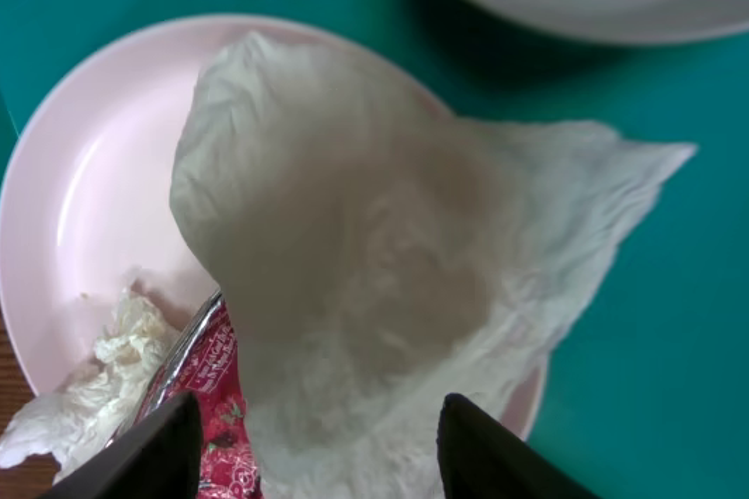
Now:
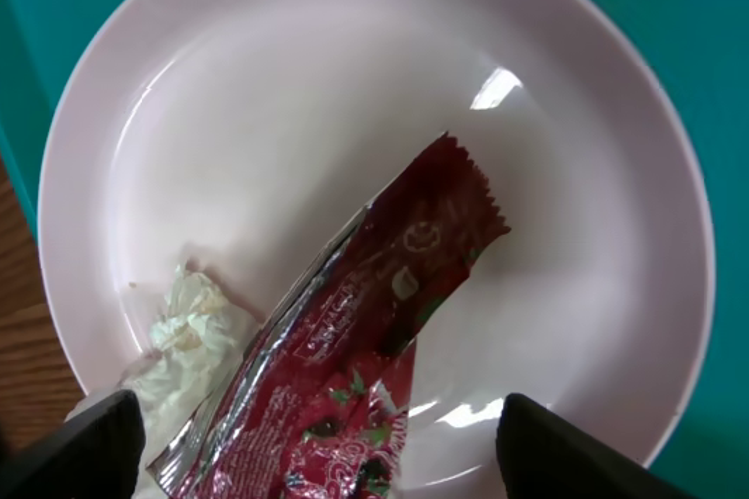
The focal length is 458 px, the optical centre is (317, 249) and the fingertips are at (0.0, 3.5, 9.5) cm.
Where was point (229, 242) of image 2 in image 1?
[172, 270]
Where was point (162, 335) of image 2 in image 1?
[105, 351]
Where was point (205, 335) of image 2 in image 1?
[143, 355]
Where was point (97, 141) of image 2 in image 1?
[56, 171]
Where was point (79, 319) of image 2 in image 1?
[32, 324]
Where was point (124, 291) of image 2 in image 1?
[75, 300]
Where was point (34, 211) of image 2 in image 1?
out of view
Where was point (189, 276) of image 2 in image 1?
[133, 298]
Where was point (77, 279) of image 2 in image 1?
[32, 289]
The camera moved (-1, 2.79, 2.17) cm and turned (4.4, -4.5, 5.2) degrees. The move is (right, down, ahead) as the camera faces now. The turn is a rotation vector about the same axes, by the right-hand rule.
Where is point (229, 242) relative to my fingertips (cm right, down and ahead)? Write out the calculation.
Same point in image 1: (172, 270)
Lens distortion: small
With the camera's turn undone = (172, 270) rotated by (-4.4, 4.5, -5.2) degrees = (214, 316)
Disparity in y = 316 - 242 = 74 px
Pixels from centre = 316 - 249 = 67 px
Depth = (focal length · move down - pixels from centre · move ahead) / disparity = (458 · 2.79 - 67 · 2.17) / 74 = (1277.82 - 145.39) / 74 = 1132.43 / 74 = 15.3 cm
Right of the camera = (x - centre x) · depth / focal length = (229 - 317) · 15.3 / 458 = -2.9 cm
Down from the camera = (y - centre y) · depth / focal length = (242 - 249) · 15.3 / 458 = -0.2 cm
Offset = (right, down, depth) - fingertips = (-2.9, -0.2, 15.3) - (0.0, 3.5, 9.5) = (-2.9, -3.7, 5.8) cm
Is that point where the fingertips would close? no
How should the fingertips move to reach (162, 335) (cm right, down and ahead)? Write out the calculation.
Same point in image 1: (105, 351)
Lens distortion: small
With the camera's turn undone = (105, 351) rotated by (-4.4, 4.5, -5.2) degrees = (155, 402)
Disparity in y = 402 - 335 = 67 px
Pixels from centre = 402 - 249 = 153 px
Depth = (focal length · move down - pixels from centre · move ahead) / disparity = (458 · 2.79 - 153 · 2.17) / 67 = (1277.82 - 332.01) / 67 = 945.81 / 67 = 14.1 cm
Right of the camera = (x - centre x) · depth / focal length = (162 - 317) · 14.1 / 458 = -4.8 cm
Down from the camera = (y - centre y) · depth / focal length = (335 - 249) · 14.1 / 458 = 2.6 cm
Offset = (right, down, depth) - fingertips = (-4.8, 2.6, 14.1) - (0.0, 3.5, 9.5) = (-4.8, -0.9, 4.6) cm
Is that point where the fingertips would close? no
